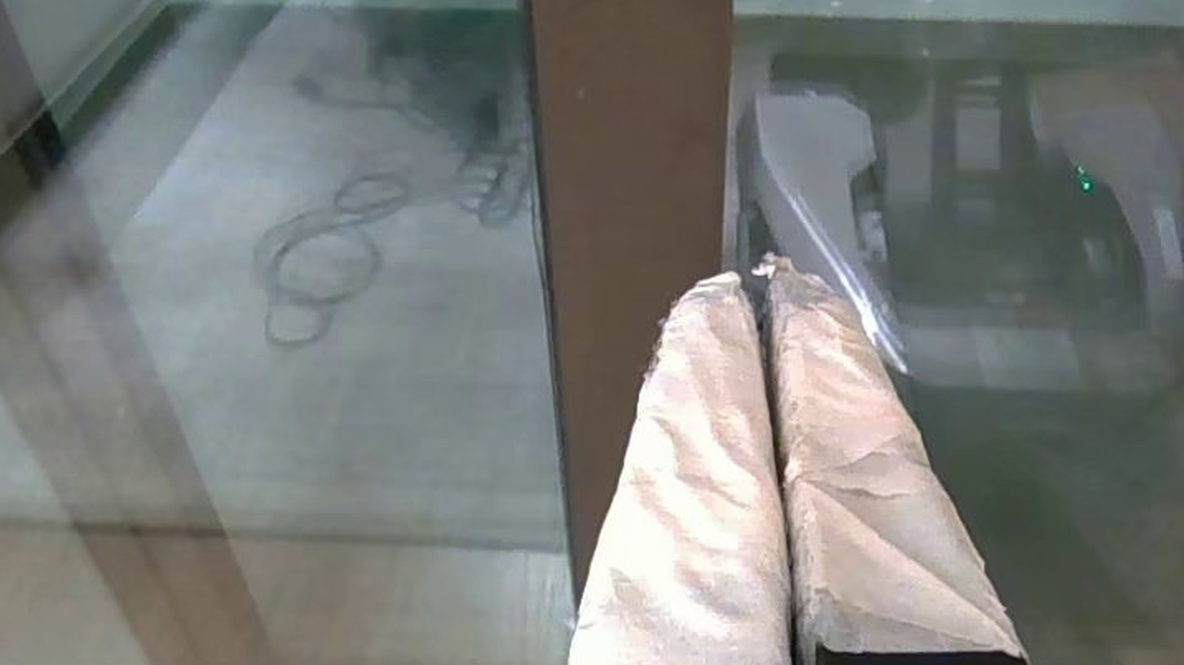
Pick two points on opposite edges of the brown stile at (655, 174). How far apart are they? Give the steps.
True span ≈ 8.6 cm
Opposite edges: (535, 174), (725, 174)
Span in pixels = 725 - 535 = 190 px
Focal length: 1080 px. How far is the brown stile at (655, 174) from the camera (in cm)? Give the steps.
Distance from the camera = focal length × true span / span in pixels = 1080 × 8.6 / 190 = 48.9 cm
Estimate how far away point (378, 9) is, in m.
0.467
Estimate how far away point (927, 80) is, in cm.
50.2
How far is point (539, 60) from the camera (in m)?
0.451
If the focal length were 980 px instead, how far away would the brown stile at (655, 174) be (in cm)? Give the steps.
Distance from the camera = focal length × true span / span in pixels = 980 × 8.6 / 190 = 44.4 cm
